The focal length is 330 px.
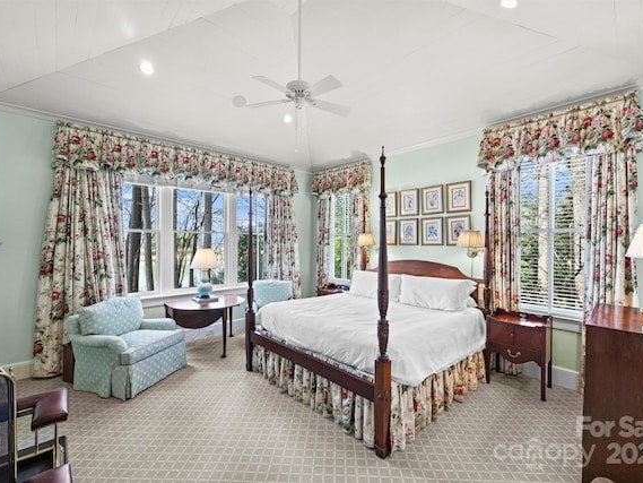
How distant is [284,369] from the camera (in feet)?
10.8

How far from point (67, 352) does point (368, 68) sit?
442cm

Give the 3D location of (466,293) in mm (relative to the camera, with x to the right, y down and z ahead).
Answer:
(1608, 577, 3564)

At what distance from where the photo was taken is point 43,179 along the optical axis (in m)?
3.73

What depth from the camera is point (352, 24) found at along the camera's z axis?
286 centimetres

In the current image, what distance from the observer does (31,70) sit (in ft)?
9.77

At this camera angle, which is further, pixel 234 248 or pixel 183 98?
pixel 234 248

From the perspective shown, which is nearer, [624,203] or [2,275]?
[624,203]

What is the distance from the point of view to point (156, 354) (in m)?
3.46

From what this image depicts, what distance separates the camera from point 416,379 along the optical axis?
2417 mm

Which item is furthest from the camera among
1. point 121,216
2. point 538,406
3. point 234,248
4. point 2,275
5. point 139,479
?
point 234,248

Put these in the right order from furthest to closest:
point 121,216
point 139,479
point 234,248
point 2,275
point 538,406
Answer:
point 234,248 > point 121,216 > point 2,275 > point 538,406 > point 139,479

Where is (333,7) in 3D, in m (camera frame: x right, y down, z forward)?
(0.11, -1.96, 2.72)

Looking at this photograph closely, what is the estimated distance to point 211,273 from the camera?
5314 millimetres

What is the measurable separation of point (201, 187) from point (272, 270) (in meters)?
1.80

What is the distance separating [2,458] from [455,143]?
482 centimetres

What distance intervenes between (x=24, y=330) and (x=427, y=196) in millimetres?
5113

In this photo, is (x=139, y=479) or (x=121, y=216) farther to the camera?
(x=121, y=216)

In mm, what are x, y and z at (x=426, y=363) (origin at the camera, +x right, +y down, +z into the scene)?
(849, 984, 2598)

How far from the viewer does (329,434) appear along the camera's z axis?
2564 mm

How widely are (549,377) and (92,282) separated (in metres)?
5.21

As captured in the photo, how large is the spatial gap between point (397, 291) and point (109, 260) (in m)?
3.59

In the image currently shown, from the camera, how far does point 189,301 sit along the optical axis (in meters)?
4.51
